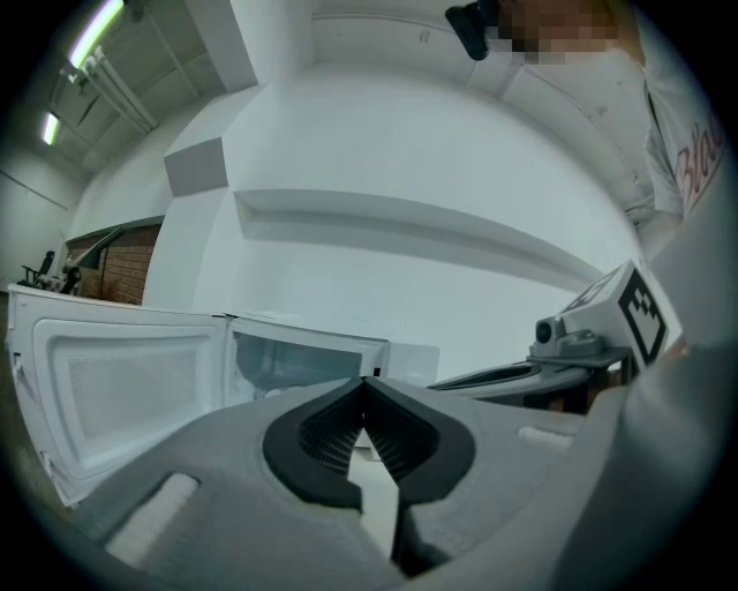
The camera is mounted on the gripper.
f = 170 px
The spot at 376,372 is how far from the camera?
It's roughly 12.5 inches from the lens.
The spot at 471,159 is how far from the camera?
It's roughly 24.9 inches from the lens.
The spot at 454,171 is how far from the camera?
It's roughly 24.1 inches from the lens.
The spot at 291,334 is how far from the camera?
It's roughly 12.5 inches from the lens.
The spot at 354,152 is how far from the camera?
It's roughly 23.7 inches from the lens.
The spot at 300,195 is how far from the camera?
It's roughly 23.9 inches from the lens.
